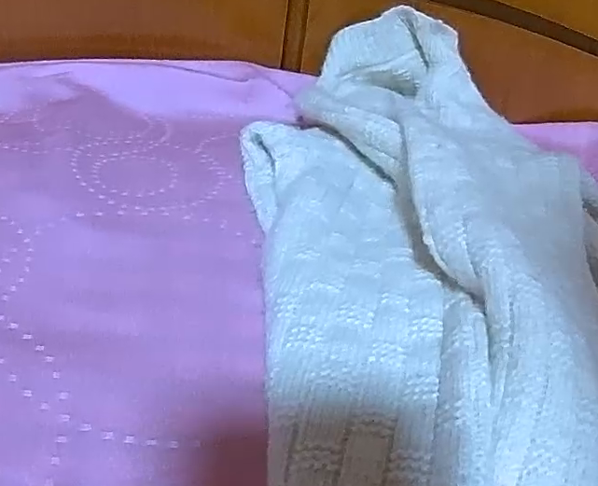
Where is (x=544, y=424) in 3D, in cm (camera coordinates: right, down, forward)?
(9.4, 6.1, 19.1)

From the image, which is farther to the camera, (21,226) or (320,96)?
(320,96)

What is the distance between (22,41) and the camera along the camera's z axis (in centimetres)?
46.8

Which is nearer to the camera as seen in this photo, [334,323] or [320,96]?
[334,323]

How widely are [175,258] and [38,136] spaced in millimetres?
156

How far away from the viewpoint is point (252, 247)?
1.046 feet

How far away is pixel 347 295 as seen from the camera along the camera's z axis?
0.824 feet

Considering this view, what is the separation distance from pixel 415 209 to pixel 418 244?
2.5 cm

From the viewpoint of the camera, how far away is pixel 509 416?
195 mm

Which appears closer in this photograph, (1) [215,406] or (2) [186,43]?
(1) [215,406]

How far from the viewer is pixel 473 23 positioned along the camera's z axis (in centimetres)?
51.5

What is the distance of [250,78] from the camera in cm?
47.6

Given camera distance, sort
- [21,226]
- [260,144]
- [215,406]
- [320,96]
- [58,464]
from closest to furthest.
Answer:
[58,464]
[215,406]
[21,226]
[260,144]
[320,96]

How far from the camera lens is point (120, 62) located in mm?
462

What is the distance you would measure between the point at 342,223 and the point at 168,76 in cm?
24.3

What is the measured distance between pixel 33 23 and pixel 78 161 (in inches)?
8.58

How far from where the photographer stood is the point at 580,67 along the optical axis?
0.55 m

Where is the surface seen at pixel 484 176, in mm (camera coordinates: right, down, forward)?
(116, -43, 340)

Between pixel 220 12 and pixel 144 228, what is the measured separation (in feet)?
0.89

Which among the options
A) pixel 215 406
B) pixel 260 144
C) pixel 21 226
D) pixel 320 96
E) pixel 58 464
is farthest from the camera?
pixel 320 96

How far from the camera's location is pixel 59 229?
286 millimetres

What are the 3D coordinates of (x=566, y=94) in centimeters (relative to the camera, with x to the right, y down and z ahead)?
(29.8, -16.6, 56.1)

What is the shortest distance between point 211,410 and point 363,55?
0.40m
